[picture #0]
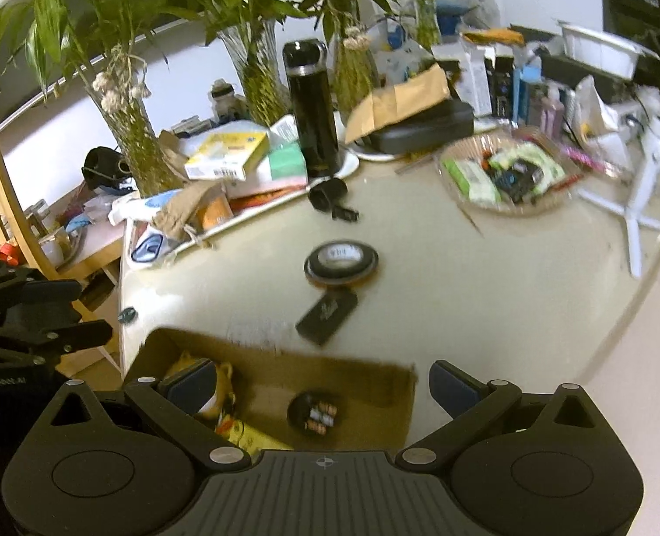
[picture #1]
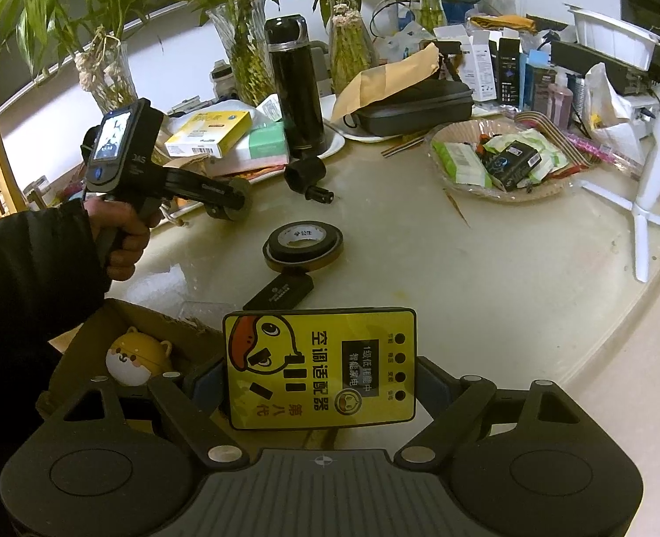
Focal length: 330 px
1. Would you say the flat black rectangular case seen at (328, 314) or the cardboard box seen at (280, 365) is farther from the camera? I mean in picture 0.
It's the flat black rectangular case.
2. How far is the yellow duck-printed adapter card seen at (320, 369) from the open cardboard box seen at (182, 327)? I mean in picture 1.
Just about 6 in.
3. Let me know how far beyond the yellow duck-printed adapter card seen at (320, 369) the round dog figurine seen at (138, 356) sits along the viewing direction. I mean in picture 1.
By about 5 in.
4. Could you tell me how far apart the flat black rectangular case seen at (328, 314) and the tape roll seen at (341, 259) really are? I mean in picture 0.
Best guess: 3 in.
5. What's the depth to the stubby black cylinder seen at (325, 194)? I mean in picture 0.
About 18 in from the camera.
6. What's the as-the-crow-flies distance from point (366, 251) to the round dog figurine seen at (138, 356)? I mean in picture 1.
Best guess: 10 in.
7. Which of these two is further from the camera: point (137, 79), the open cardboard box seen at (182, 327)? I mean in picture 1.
Point (137, 79), I'd say.
